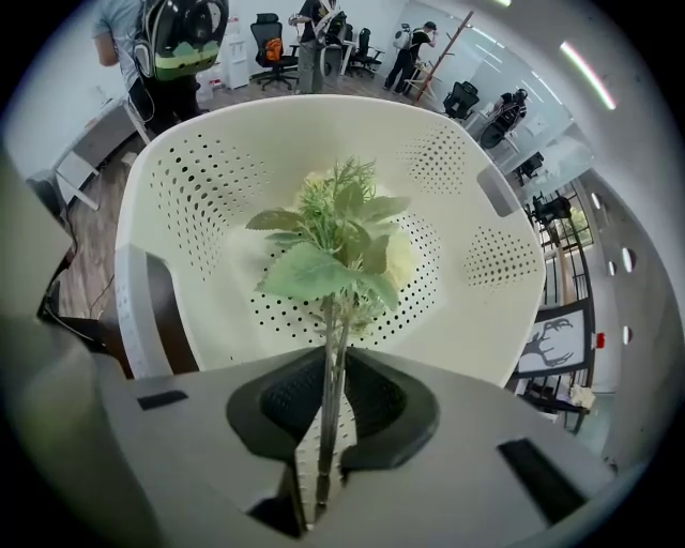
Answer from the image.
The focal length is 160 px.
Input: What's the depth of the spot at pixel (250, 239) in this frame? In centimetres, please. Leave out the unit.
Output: 18.8
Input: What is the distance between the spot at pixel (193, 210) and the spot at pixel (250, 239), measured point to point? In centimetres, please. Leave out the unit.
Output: 8.0
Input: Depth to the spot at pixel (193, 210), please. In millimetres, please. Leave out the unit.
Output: 112
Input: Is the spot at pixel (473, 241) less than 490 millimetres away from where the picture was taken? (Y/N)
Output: Y
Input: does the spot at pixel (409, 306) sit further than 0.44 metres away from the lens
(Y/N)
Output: N
